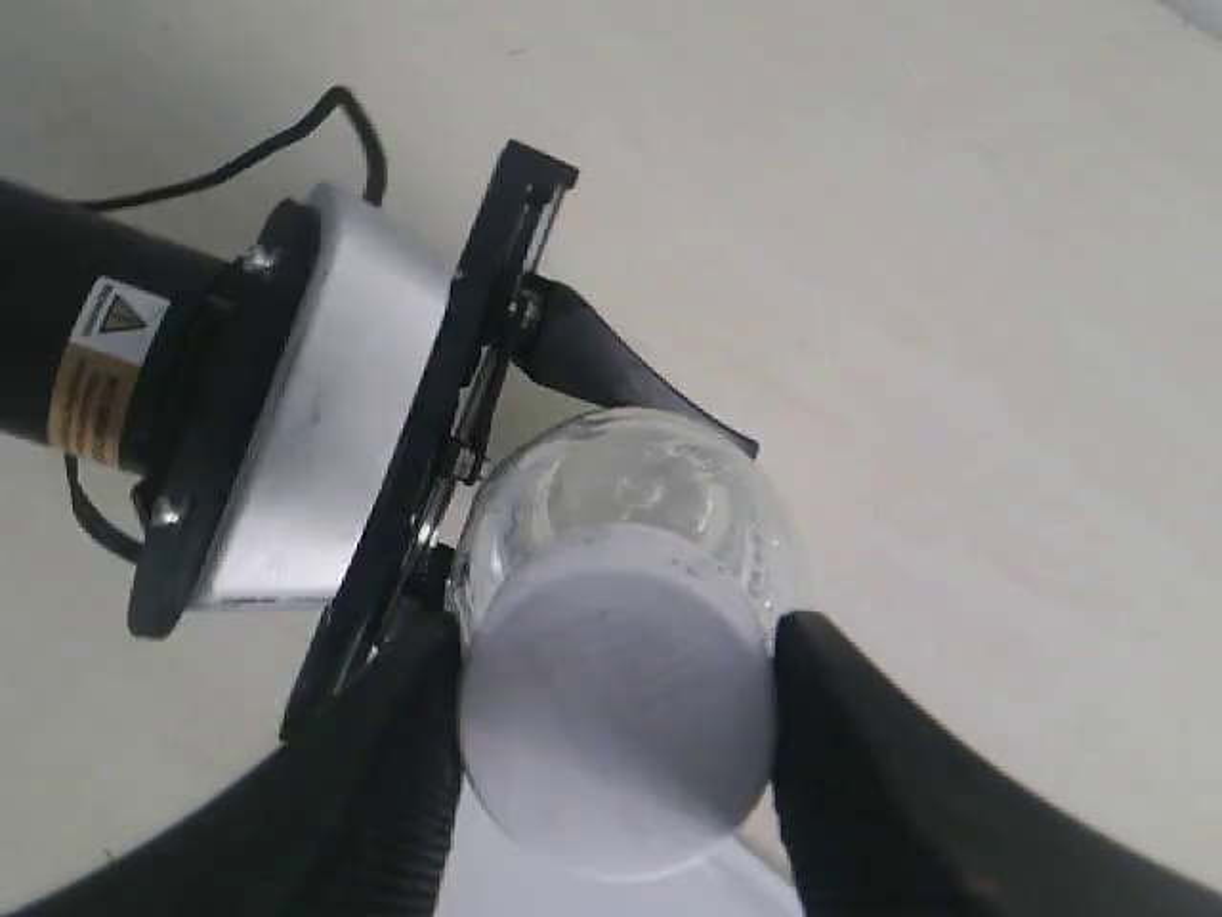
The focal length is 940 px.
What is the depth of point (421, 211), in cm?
34.5
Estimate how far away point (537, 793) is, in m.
0.077
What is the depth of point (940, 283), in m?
0.334
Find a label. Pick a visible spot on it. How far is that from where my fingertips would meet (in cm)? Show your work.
Where the fingertips would meet: at (620, 683), depth ≈ 12.0 cm
Label: at (121, 316), depth ≈ 19.6 cm
Forward = object depth − fingertip depth = 19.6 − 12.0 = 7.6 cm
Right of the fingertips ≈ -10.2 cm
Down from the fingertips ≈ -5.5 cm
Total distance = √(forward² + right² + down²) = √(7.6² + (-10.2)² + (-5.5)²) = 13.9 cm
